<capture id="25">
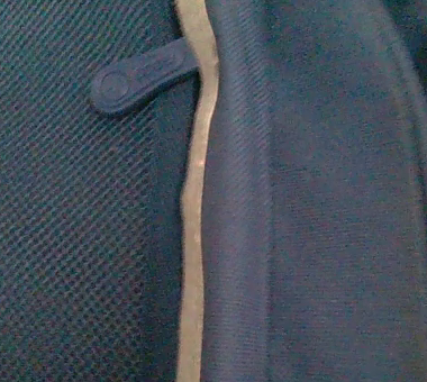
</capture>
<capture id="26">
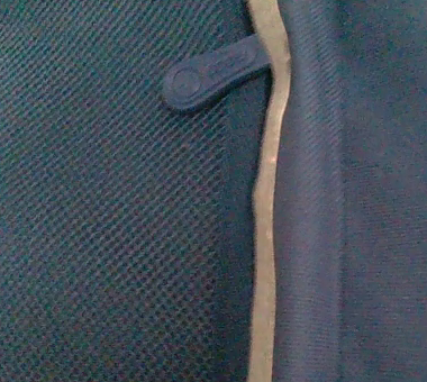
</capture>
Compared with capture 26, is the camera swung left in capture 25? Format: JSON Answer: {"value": "no"}
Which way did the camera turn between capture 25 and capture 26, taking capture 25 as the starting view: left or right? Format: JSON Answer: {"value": "left"}
